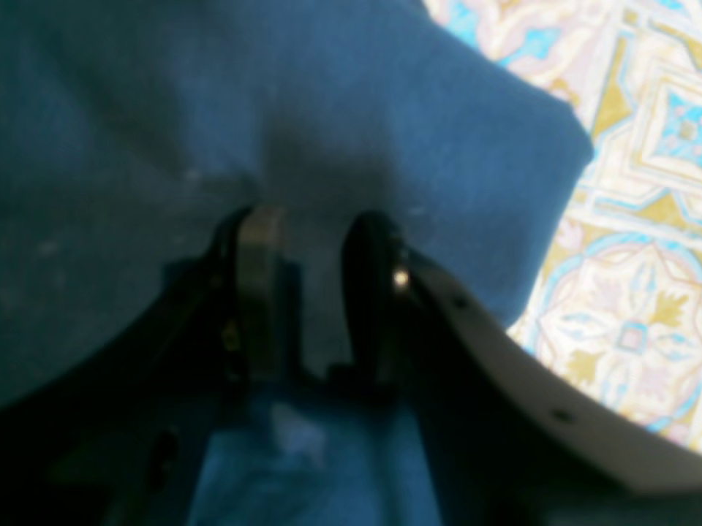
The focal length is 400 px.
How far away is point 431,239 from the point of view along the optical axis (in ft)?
0.461

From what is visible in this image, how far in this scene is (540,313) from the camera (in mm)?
171

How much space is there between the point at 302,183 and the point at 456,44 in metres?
0.072

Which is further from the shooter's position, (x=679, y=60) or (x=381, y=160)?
(x=679, y=60)

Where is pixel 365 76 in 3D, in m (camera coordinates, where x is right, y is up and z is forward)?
(0.004, 0.060, 0.130)

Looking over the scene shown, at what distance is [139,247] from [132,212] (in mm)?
11

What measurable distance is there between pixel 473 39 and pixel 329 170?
80 millimetres

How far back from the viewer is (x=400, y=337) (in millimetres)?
95

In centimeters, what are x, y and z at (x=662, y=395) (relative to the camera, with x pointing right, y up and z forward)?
(13.4, -5.7, 18.5)

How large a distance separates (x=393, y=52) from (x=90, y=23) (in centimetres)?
9.2

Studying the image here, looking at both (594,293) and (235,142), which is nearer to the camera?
(235,142)

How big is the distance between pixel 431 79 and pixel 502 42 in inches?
1.82

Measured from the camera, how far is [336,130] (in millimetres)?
129

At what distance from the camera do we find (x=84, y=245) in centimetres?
11.5

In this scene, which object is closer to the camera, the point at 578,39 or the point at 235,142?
the point at 235,142

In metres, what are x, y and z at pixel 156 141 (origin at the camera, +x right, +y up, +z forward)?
(-0.060, 0.037, 0.117)

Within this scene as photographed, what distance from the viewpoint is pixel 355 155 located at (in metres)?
0.132

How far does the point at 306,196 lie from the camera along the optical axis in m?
0.130

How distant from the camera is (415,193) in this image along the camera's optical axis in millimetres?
138

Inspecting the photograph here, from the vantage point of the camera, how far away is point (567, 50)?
6.53 inches

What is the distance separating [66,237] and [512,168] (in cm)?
14.8
